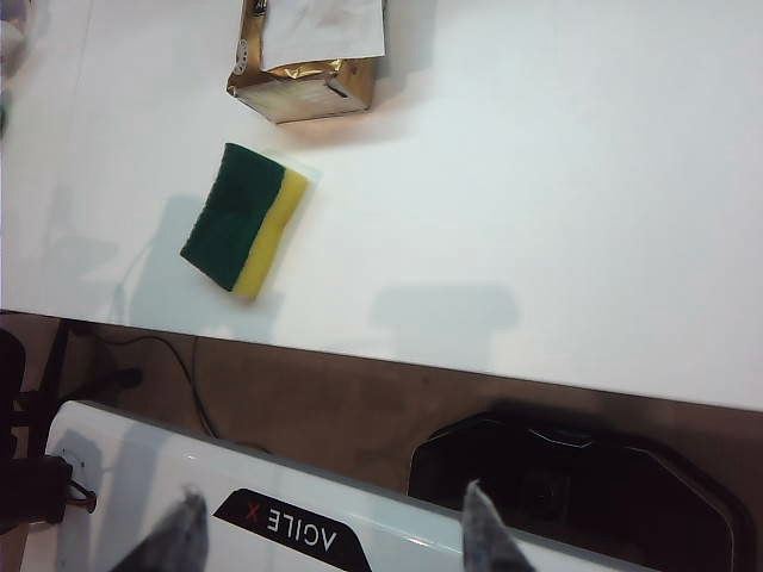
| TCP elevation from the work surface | 0.219 m |
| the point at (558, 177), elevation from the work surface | 0.000 m |
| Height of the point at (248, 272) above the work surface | 0.022 m |
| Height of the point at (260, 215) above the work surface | 0.028 m |
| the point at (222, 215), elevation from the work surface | 0.029 m |
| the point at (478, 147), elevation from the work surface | 0.000 m |
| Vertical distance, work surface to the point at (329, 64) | 0.050 m |
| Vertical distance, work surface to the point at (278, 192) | 0.026 m |
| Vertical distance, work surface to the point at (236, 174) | 0.030 m |
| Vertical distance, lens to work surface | 0.298 m |
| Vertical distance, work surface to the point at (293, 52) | 0.058 m |
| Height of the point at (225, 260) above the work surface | 0.030 m |
